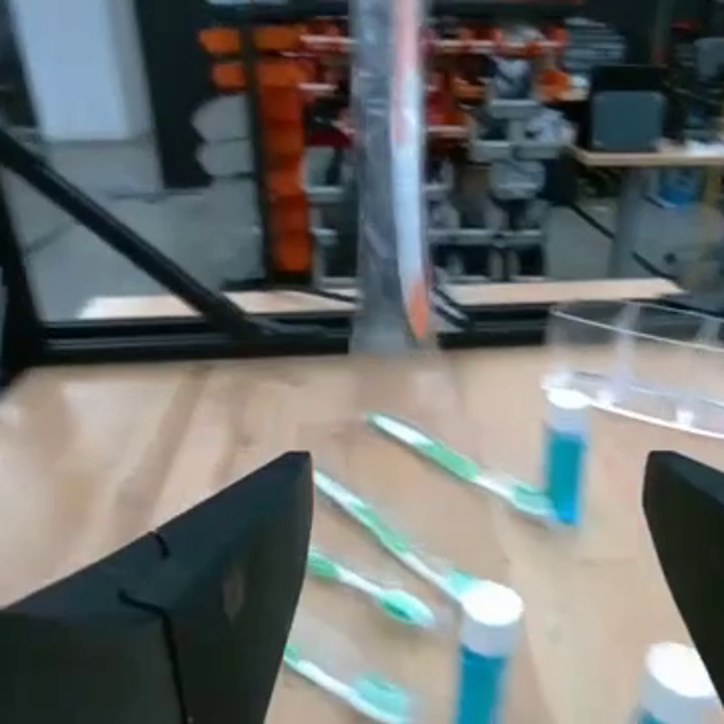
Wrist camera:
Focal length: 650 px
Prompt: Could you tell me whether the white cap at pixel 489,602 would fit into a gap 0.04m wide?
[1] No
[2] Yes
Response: 2

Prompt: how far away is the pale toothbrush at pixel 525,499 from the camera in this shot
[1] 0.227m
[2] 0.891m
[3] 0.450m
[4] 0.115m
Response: 3

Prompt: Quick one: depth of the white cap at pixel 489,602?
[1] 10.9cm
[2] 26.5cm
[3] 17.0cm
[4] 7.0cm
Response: 2

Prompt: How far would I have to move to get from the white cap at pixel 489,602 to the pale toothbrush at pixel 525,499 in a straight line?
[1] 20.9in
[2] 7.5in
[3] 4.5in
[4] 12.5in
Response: 2

